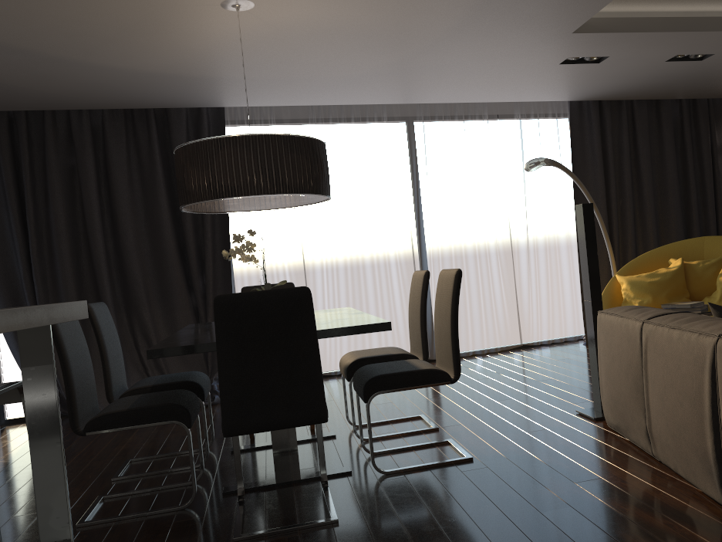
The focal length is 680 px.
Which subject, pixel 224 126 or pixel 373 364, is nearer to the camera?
pixel 373 364

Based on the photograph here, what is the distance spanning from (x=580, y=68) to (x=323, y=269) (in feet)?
9.64

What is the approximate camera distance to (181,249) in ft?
20.5

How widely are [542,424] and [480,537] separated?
1601 millimetres

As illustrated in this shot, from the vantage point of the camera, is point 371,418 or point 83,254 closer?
point 371,418

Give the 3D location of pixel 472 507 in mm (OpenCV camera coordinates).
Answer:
(453, 963, 2730)

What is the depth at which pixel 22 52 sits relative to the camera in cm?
432

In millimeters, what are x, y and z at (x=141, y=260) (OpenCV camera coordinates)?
(-1871, -89, 6073)

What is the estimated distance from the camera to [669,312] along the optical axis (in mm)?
2990

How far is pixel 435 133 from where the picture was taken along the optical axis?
22.7 ft

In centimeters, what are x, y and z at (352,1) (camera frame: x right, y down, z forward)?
(-4, -150, 382)

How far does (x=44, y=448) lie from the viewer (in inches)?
62.1

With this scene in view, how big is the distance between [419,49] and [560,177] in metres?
3.02

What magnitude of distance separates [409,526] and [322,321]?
123 centimetres

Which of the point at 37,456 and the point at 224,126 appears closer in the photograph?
the point at 37,456

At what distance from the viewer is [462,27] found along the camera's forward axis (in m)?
4.35

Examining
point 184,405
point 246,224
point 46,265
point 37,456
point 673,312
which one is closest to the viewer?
point 37,456

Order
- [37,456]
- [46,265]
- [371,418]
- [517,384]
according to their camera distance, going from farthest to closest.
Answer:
[46,265] → [517,384] → [371,418] → [37,456]

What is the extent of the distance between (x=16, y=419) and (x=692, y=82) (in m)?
6.82

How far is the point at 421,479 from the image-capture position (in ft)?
10.4

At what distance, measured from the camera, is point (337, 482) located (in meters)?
3.29

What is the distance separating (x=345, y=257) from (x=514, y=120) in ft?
7.75

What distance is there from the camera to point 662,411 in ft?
8.90
